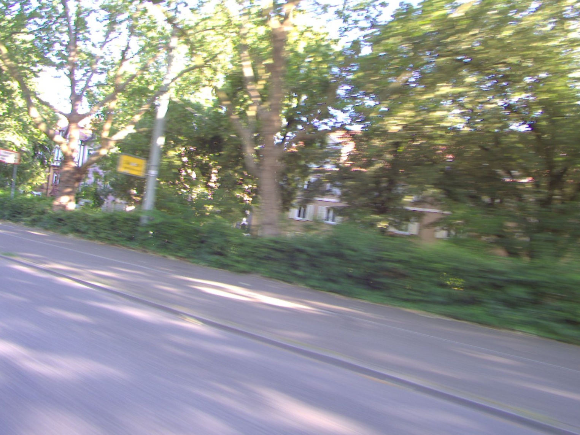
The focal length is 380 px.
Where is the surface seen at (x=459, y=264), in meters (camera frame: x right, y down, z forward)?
(3.59, 0.96, 7.97)

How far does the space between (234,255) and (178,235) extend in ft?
8.37

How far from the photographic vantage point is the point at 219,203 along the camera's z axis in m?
12.5

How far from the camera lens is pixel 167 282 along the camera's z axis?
8239 mm

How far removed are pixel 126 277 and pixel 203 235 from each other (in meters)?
3.36

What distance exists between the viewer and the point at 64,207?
55.4ft

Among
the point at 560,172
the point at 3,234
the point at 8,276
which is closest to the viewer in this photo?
the point at 8,276

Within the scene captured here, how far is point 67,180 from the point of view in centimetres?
1711

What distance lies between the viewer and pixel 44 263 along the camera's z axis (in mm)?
8871

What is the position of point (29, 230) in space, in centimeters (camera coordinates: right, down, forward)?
(-1103, 56, 1569)

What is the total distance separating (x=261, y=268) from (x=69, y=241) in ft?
27.9

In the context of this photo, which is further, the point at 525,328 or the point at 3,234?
the point at 3,234

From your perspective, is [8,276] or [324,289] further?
[324,289]

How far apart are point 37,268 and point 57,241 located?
20.1 ft

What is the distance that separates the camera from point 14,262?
885cm

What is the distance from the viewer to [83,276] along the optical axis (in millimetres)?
7922

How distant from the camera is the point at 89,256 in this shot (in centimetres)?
1091

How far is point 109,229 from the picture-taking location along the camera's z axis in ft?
46.7

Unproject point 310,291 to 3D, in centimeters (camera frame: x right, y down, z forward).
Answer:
(50, 178, 925)

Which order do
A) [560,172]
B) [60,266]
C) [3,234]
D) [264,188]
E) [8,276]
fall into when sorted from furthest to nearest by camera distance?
[560,172]
[3,234]
[264,188]
[60,266]
[8,276]

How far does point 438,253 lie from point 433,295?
34.9 inches

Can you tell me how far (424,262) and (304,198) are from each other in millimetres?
9968

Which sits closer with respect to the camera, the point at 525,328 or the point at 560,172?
the point at 525,328
